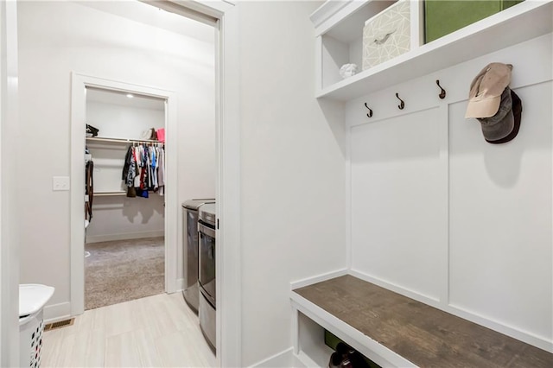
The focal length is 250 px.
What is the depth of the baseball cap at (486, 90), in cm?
100.8
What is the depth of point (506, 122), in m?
1.046
